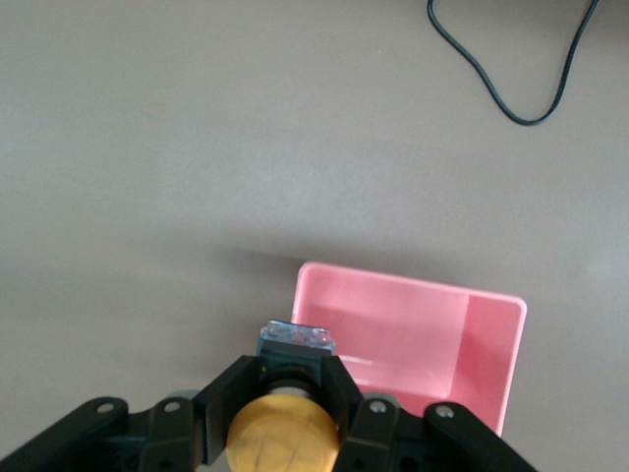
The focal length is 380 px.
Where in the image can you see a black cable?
[493,92]

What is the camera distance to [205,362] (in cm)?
31.1

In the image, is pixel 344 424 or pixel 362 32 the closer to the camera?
pixel 344 424

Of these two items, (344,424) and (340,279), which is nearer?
(344,424)

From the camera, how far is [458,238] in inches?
11.98

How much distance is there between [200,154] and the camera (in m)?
0.303

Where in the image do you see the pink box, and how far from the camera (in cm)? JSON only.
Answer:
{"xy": [442, 335], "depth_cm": 30.7}

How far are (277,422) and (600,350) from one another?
307 millimetres

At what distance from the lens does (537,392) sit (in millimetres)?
310

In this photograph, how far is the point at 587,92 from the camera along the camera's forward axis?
29.8cm

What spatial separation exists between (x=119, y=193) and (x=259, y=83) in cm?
14.4

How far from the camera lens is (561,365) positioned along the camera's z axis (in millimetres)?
309

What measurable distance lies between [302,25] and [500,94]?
16.6 centimetres

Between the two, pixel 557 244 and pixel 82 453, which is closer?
pixel 82 453

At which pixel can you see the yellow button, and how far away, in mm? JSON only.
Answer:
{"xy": [285, 437], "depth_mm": 125}

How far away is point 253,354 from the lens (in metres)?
0.310

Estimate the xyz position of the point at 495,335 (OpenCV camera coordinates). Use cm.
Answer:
(12.2, 6.7, 25.9)

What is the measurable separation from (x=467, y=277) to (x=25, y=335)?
36.6 centimetres

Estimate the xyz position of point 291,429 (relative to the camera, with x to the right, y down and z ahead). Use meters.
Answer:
(-0.008, 0.063, 0.125)

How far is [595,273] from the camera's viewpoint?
1.000ft
